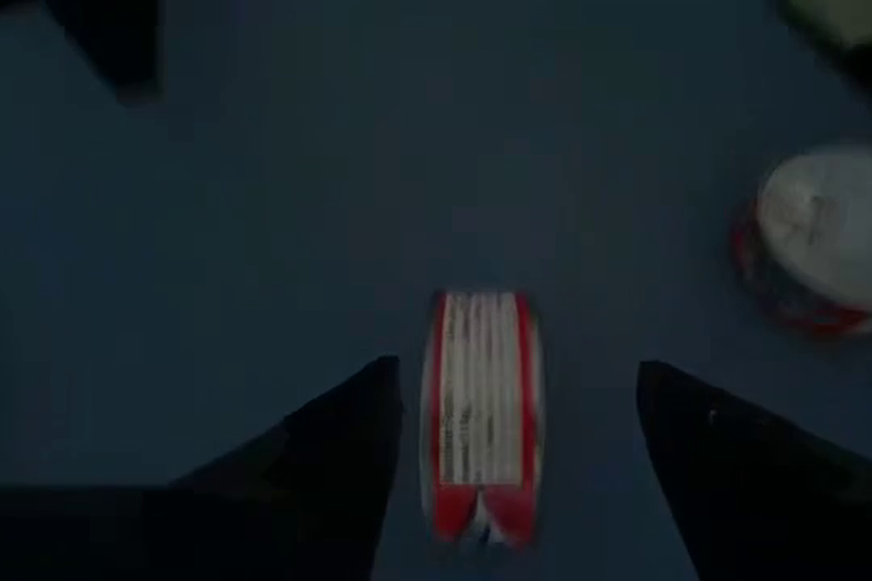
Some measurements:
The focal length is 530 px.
What is the distance that the fingertips are from the red-labelled can seen at (x=482, y=410)? -> The gap is 0.036 m.
